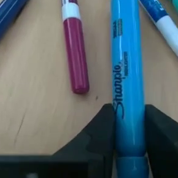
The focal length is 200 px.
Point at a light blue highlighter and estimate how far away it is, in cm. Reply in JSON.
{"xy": [128, 74], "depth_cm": 9.7}
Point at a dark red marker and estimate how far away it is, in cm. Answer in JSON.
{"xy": [72, 35], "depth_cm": 11.4}
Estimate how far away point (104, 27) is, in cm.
13.2
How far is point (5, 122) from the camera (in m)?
0.11
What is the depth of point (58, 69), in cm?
12.0
